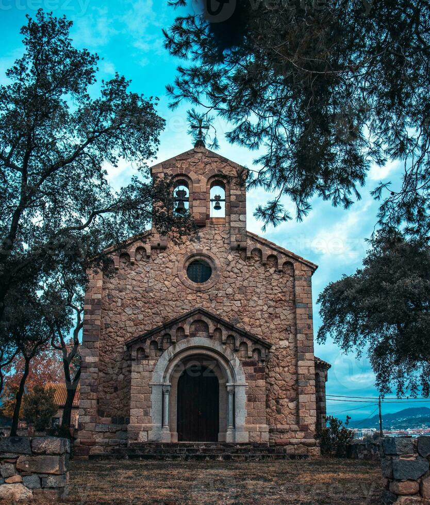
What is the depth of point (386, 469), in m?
8.46
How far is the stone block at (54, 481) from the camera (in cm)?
872.7
